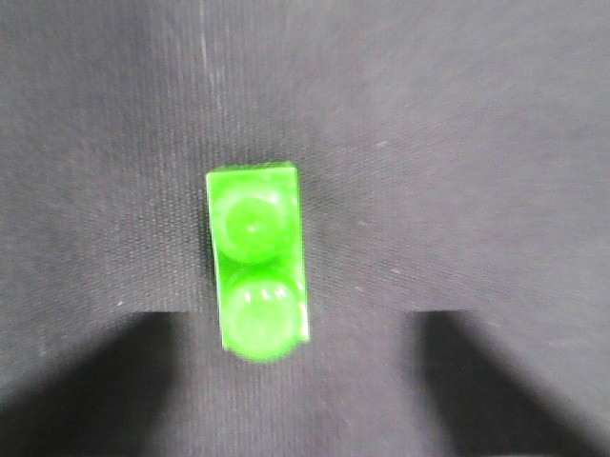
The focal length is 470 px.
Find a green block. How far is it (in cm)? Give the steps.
Location: (253, 200)
Edges: (251, 166), (265, 360)
Apparent size = sqrt((265 - 251)^2 + (360 - 166)^2) = 195 px
Physical size ≈ 6.6 cm
Distance = focal length * physical size / apparent size = 470 * 6.6 / 195 = 15.9 cm
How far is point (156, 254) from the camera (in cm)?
20.0
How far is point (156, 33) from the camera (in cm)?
18.5
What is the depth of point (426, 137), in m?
0.19
